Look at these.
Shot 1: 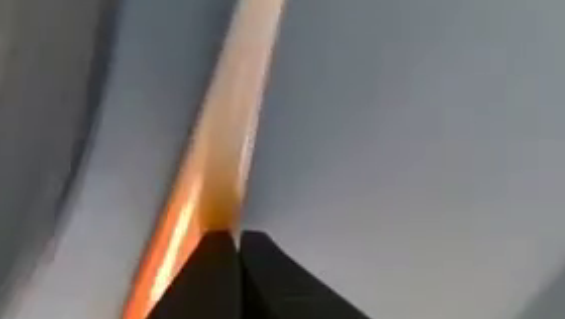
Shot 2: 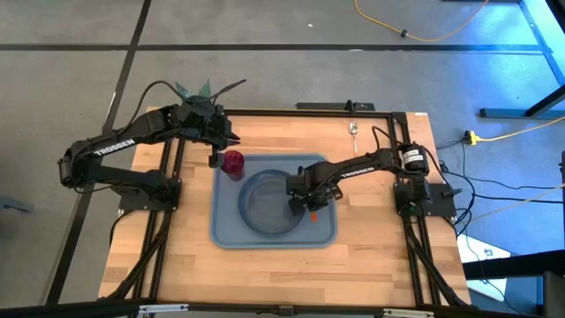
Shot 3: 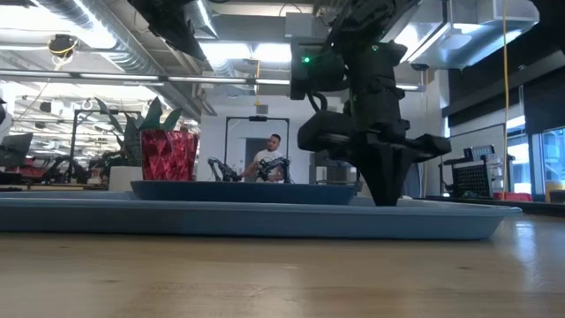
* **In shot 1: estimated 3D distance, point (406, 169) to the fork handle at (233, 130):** 3.2 cm
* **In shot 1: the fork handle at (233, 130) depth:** 11.9 cm
